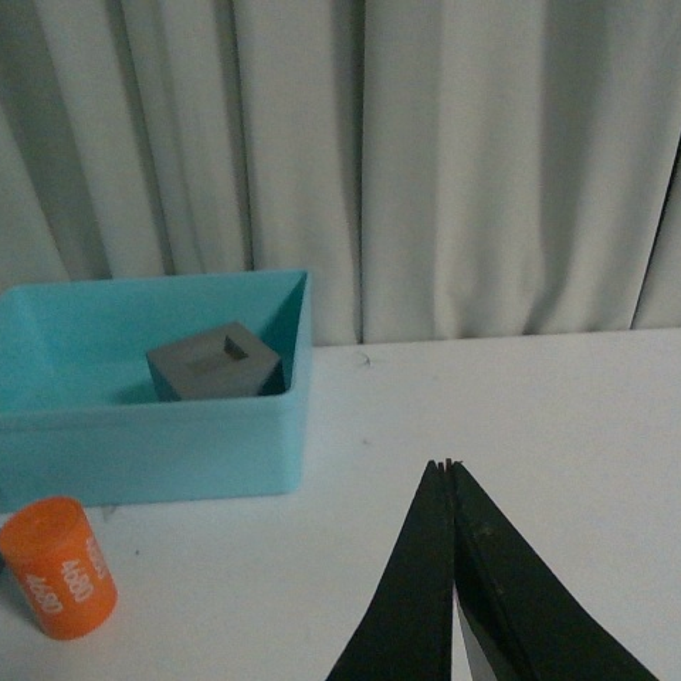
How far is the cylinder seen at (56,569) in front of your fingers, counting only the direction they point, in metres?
0.143 metres
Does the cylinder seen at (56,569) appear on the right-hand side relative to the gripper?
no
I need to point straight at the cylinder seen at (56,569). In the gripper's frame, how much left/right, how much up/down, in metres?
0.197 metres left, 0.208 metres down
